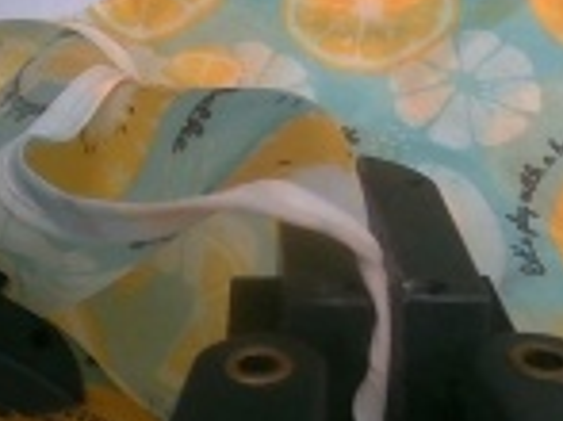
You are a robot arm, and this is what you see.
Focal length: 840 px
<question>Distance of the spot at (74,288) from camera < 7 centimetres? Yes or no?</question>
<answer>no</answer>
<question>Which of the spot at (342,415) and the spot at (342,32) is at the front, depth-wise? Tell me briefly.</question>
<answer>The spot at (342,415) sits closer.</answer>
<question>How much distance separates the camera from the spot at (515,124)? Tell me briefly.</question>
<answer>22.4 centimetres or so.</answer>
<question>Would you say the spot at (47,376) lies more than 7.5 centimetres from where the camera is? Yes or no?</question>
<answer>yes</answer>
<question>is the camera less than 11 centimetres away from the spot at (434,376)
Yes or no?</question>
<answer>yes</answer>
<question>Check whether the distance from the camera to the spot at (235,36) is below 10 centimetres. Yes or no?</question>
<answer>no</answer>
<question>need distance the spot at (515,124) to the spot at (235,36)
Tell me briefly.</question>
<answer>About 8.7 centimetres apart.</answer>
